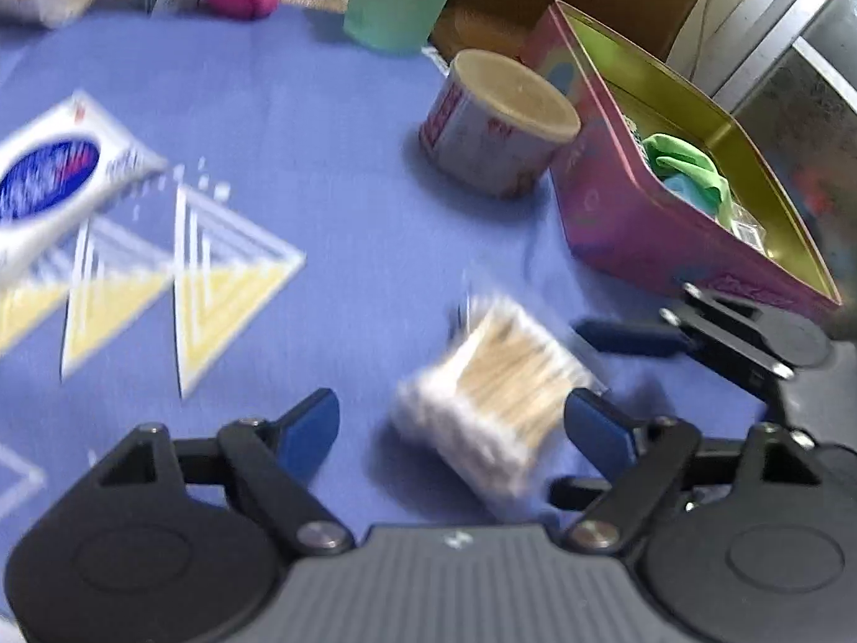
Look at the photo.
### Suppose the image is cut in two down the middle and only the left piece is saved. Is the part of the pink biscuit tin located at (627, 227) in the saved piece?
Options: no | yes
no

### If the image were rotated by two quarter turns, would the pink biscuit tin located at (627, 227) sit on the left or right?
Options: left | right
left

